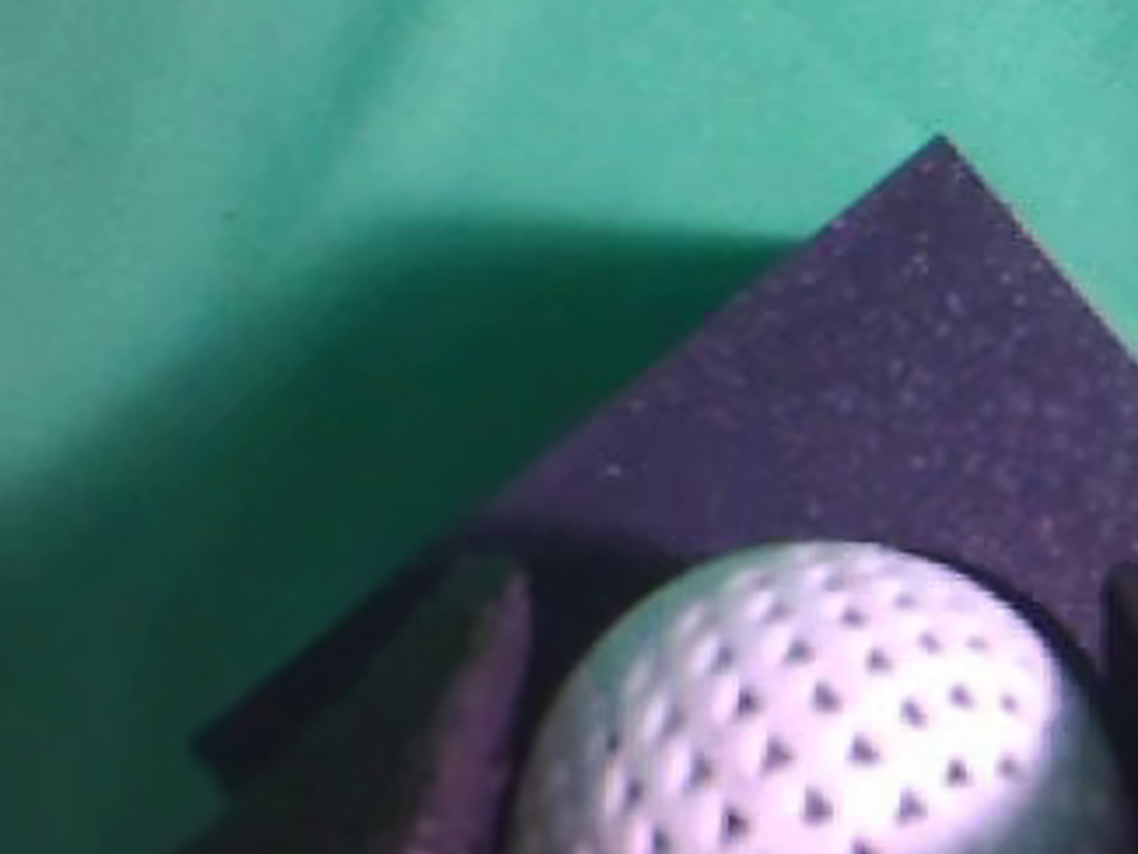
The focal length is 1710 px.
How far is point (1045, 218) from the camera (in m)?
0.236
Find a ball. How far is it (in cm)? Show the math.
Location: (824, 817)
Opposite edges: (512, 817), (1122, 817)
Apparent size = 1122 - 512 = 610 px
Physical size ≈ 3.7 cm
Distance = focal length × physical size / apparent size = 1710 × 3.7 / 610 = 10.4 cm
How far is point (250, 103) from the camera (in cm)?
24.6
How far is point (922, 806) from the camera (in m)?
0.098
